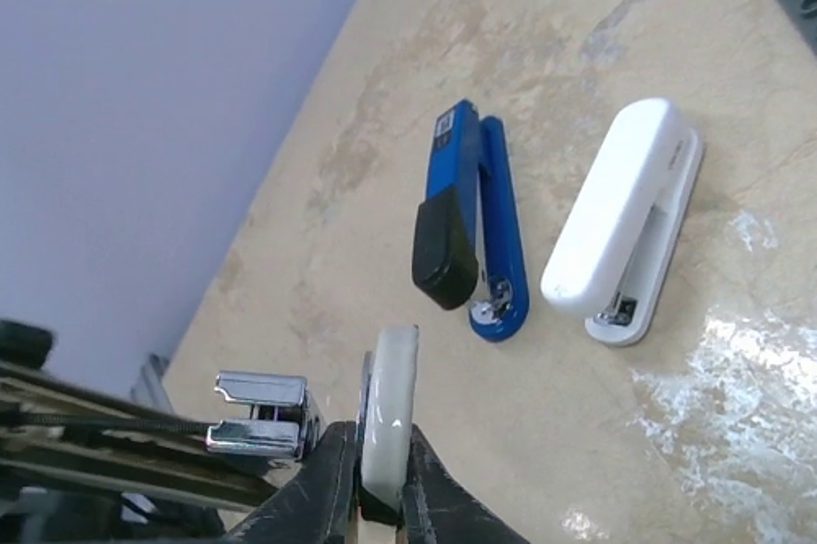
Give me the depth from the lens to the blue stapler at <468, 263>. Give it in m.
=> Roughly 0.321 metres
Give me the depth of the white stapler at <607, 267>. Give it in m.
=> Roughly 0.262 metres
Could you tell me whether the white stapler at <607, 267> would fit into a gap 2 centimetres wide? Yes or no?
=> No
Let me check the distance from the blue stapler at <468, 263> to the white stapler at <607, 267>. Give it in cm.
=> Roughly 7.8 centimetres
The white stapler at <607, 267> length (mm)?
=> Roughly 104 millimetres
